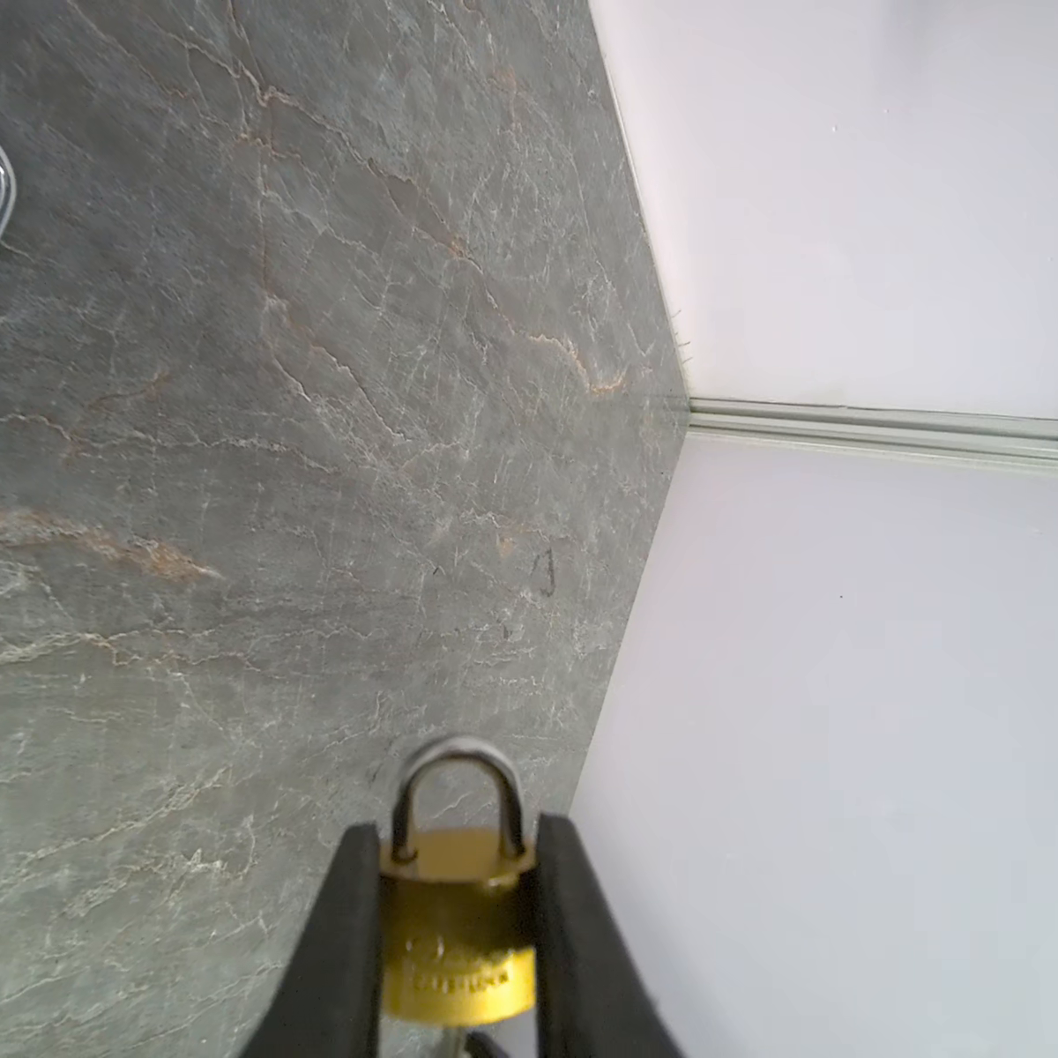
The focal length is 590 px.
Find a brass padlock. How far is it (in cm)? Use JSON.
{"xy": [454, 890], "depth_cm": 7.7}
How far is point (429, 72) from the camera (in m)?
0.282
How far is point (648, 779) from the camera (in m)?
0.617
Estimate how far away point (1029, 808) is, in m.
0.499
